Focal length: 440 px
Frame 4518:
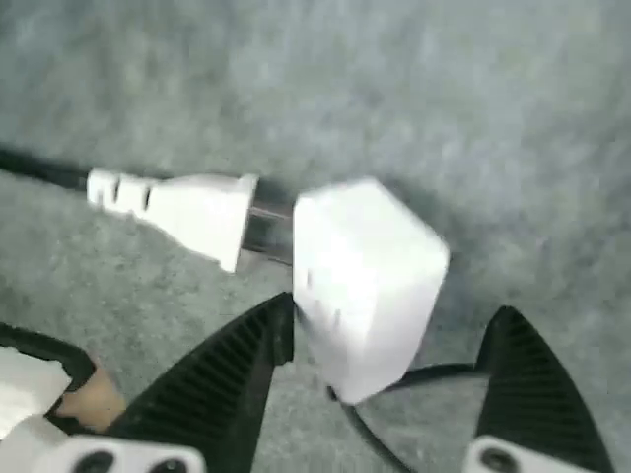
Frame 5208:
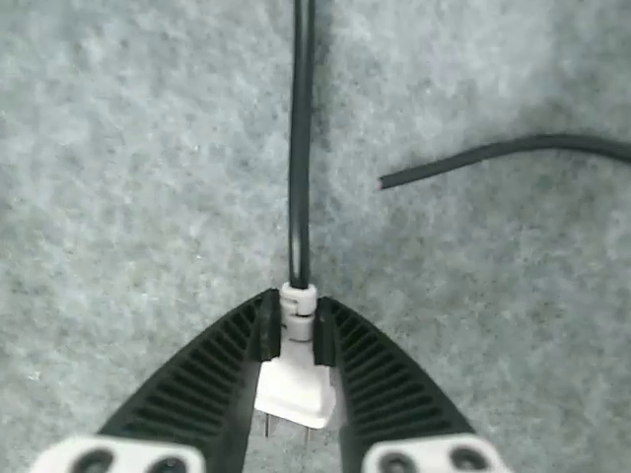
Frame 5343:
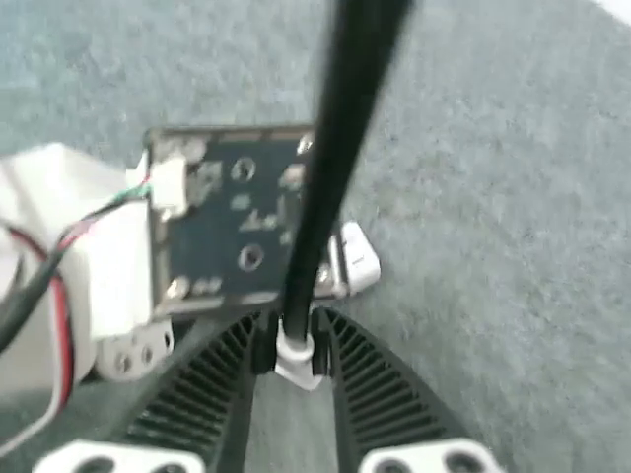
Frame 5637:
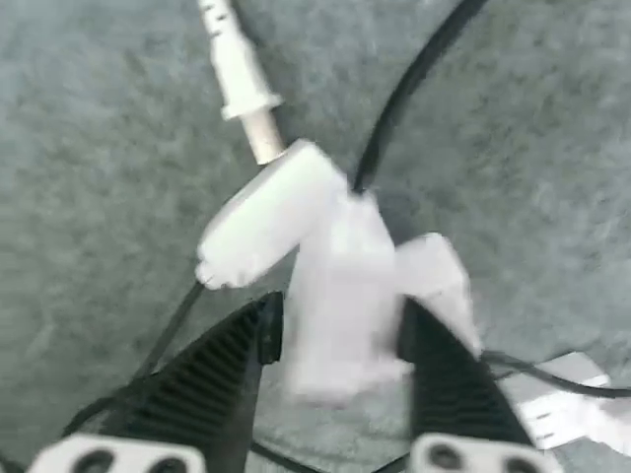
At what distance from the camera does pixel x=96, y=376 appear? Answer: 17.4 cm
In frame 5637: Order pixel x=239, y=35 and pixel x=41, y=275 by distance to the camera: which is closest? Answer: Pixel x=239, y=35
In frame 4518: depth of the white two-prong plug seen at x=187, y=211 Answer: 10.8 cm
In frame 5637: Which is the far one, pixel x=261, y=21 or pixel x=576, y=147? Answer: Pixel x=576, y=147
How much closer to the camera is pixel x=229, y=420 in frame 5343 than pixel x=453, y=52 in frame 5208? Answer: 2.6 cm
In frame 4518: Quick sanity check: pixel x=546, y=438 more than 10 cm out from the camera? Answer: No
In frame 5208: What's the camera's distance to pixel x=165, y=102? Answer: 11.3 cm
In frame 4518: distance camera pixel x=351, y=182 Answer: 10.0 cm
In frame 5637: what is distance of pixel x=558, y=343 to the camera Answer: 20.1 cm
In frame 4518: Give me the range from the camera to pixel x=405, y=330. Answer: 9.5 cm
